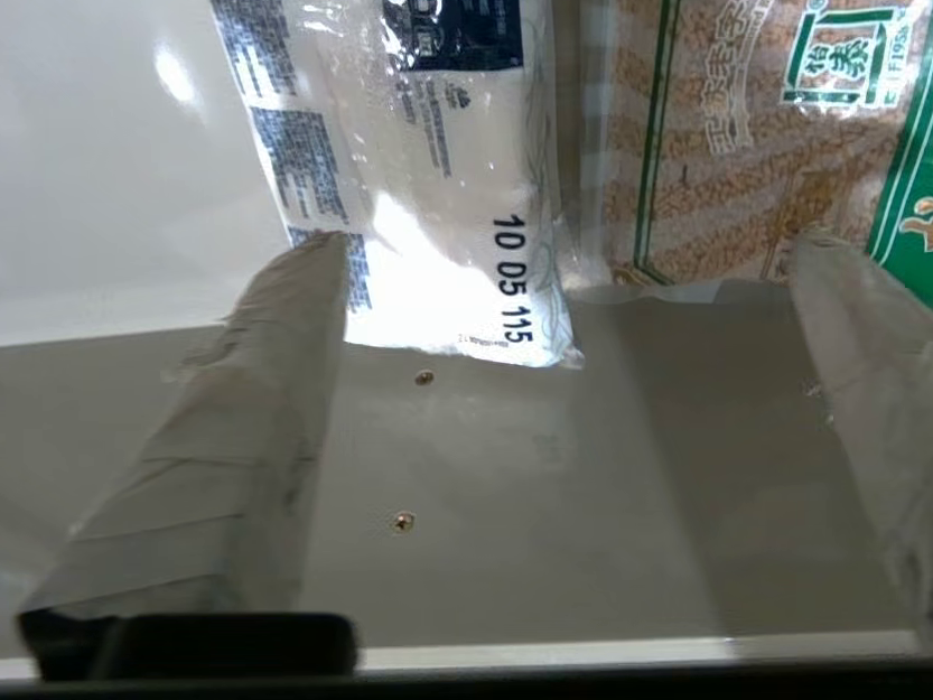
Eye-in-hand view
Input: Is the green label's width under 74 millimeters?
Output: Yes.
